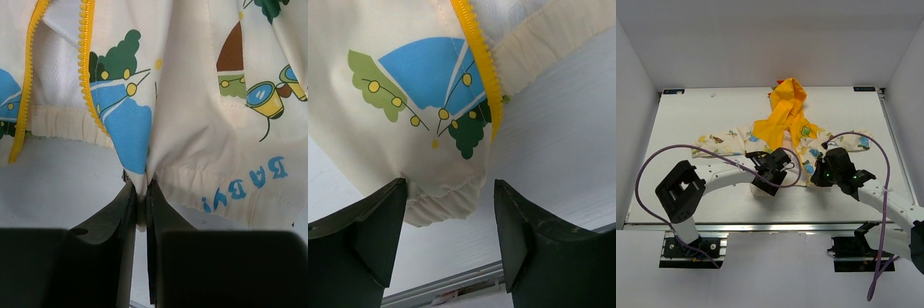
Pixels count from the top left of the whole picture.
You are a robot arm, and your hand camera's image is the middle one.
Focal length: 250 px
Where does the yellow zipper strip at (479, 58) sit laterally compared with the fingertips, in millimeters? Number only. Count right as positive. +15
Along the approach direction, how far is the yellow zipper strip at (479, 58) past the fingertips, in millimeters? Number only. 29
